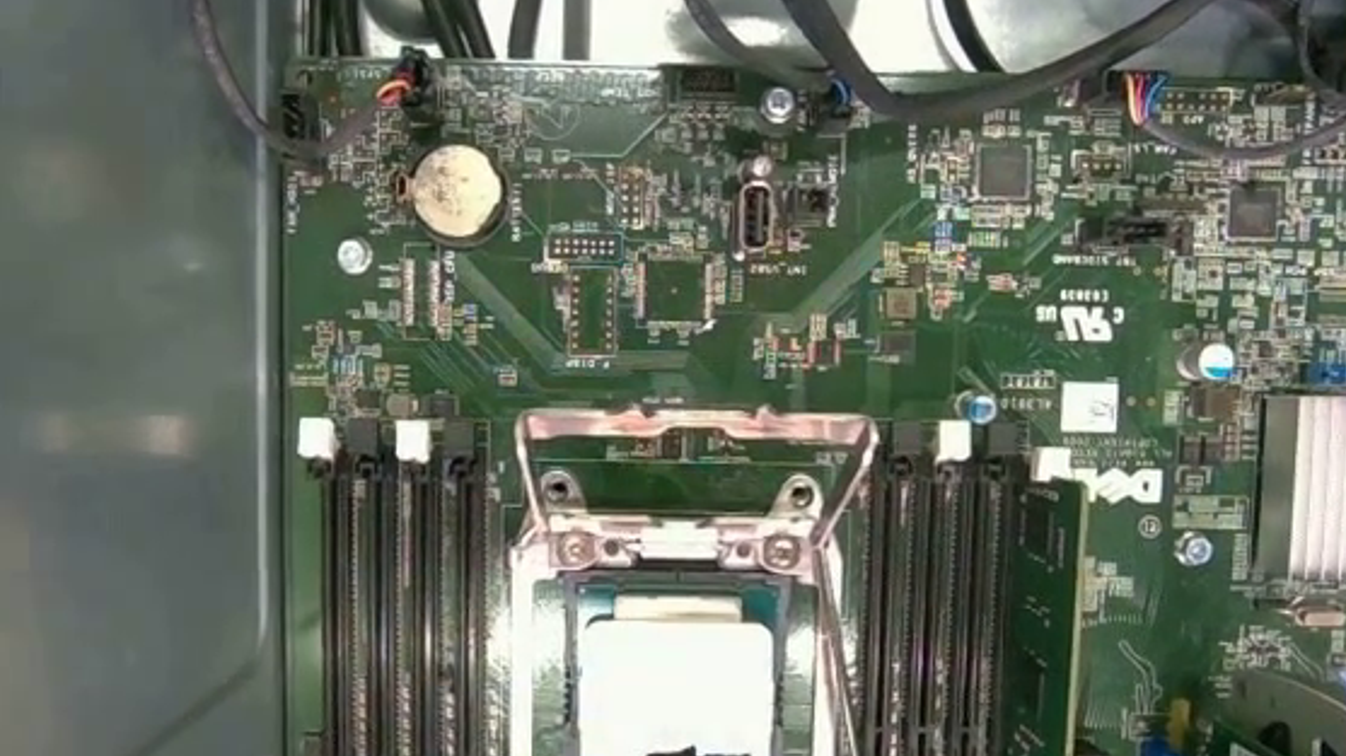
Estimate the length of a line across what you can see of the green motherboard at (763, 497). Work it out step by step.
Actual size ≈ 23.0 cm
Edges: (286, 497), (1257, 497)
Apparent size = 1257 − 286 = 971 px
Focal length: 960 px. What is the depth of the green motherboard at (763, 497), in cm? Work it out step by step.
Depth = focal length × actual size / apparent size = 960 × 23.0 / 971 = 22.7 cm
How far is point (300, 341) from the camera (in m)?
0.221
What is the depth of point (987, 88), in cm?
21.0
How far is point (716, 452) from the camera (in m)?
0.224
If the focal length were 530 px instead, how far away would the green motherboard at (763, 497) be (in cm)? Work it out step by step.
Depth = focal length × actual size / apparent size = 530 × 23.0 / 971 = 12.6 cm
